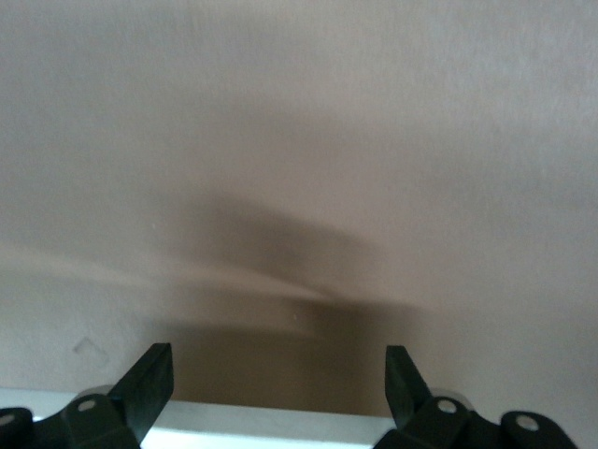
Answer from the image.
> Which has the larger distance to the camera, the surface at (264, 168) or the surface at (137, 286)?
the surface at (137, 286)
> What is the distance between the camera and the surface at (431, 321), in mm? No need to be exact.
210 mm
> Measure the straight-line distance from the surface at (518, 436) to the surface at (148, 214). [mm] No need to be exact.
188 mm
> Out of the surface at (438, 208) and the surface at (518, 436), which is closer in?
the surface at (518, 436)
